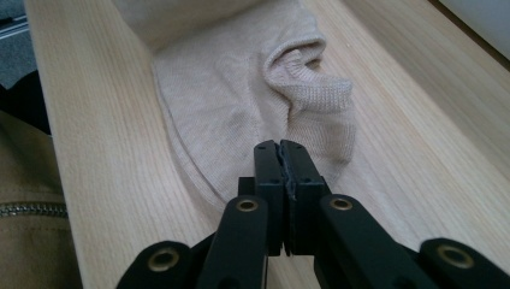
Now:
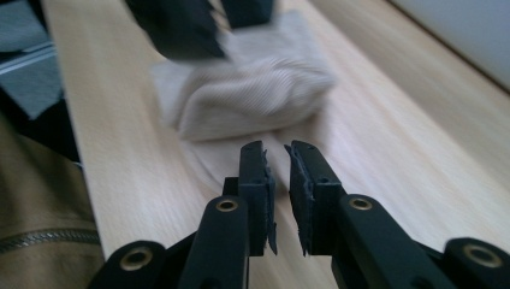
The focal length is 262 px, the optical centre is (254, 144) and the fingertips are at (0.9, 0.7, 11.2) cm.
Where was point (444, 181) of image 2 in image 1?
[445, 174]
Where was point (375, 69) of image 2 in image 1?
[381, 49]
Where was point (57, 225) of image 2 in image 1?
[26, 199]
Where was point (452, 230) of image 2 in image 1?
[449, 227]
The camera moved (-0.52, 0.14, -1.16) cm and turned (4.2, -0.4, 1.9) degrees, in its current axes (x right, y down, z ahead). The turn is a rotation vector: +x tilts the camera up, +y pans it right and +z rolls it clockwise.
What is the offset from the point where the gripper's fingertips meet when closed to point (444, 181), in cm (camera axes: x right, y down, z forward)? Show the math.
Same point in image 1: (445, 174)
Lens distortion: small
Without the rotation = (445, 174) rotated by (-4.2, 0.4, -1.9) degrees = (451, 187)
Disparity in x = 451 − 444 = 7 px, too small to triangulate
Depth ≈ 12.4 cm
Right of the camera = (x − centre x) × depth ÷ focal length = (444 − 254) × 12.4 ÷ 262 = 9.0 cm
Down from the camera = (y − centre y) × depth ÷ focal length = (181 − 144) × 12.4 ÷ 262 = 1.8 cm
From the fingertips = (right, down, depth) − fingertips = (9.0, 1.8, 12.4) − (0.9, 0.7, 11.2) = (8.1, 1.1, 1.2) cm
Between the fingers? no
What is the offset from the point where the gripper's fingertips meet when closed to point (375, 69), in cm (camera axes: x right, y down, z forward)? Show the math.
Same point in image 1: (381, 49)
Lens distortion: small
Without the rotation = (381, 49) rotated by (-4.2, 0.4, -1.9) degrees = (377, 66)
Disparity in y = 66 − 69 = -3 px, too small to triangulate
Depth ≈ 15.8 cm
Right of the camera = (x − centre x) × depth ÷ focal length = (375 − 254) × 15.8 ÷ 262 = 7.3 cm
Down from the camera = (y − centre y) × depth ÷ focal length = (69 − 144) × 15.8 ÷ 262 = -4.5 cm
From the fingertips = (right, down, depth) − fingertips = (7.3, -4.5, 15.8) − (0.9, 0.7, 11.2) = (6.4, -5.2, 4.6) cm
Between the fingers? no
